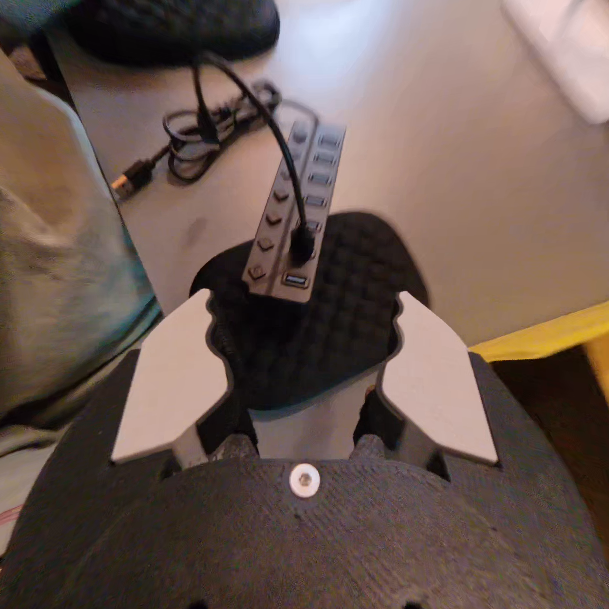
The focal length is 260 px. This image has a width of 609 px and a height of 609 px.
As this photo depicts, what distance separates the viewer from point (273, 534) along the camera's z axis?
1.69 inches

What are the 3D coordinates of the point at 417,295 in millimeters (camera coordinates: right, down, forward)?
(91, -7, 207)

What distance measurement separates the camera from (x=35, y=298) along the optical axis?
0.166 m

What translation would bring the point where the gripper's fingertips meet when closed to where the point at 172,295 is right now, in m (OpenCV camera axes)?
(-0.099, 0.001, 0.047)

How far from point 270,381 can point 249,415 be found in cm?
3.3

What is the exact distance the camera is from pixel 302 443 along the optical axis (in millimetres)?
186

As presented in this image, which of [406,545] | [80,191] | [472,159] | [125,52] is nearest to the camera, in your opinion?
[406,545]

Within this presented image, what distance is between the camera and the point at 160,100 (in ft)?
0.730

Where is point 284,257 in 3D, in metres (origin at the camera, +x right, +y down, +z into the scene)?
(-0.012, -0.029, 0.157)

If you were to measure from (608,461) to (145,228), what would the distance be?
345 mm

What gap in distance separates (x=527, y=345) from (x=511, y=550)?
0.144m

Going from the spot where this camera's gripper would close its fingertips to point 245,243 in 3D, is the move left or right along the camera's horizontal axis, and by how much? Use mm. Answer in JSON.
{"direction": "left", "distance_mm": 44}

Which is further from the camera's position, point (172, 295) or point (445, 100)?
point (445, 100)

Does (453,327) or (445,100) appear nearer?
(453,327)

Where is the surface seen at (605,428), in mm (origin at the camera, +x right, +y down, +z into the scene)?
(178, 73, 151)

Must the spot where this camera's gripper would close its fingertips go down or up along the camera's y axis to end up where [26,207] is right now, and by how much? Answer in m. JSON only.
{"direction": "up", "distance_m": 0.052}

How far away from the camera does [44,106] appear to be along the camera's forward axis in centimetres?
16.6

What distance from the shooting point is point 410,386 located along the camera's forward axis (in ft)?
0.243

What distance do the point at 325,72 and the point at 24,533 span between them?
1.190 ft

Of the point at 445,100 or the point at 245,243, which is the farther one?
the point at 445,100

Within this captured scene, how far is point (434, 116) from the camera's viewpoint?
0.914 ft

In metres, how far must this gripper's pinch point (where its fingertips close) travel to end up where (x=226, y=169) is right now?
0.149

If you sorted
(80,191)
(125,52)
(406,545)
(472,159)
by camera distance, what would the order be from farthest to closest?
(472,159) > (125,52) > (80,191) > (406,545)

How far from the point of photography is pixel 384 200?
24.3 centimetres

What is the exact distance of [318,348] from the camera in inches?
7.20

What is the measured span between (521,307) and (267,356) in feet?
0.808

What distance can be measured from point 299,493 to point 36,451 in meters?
0.235
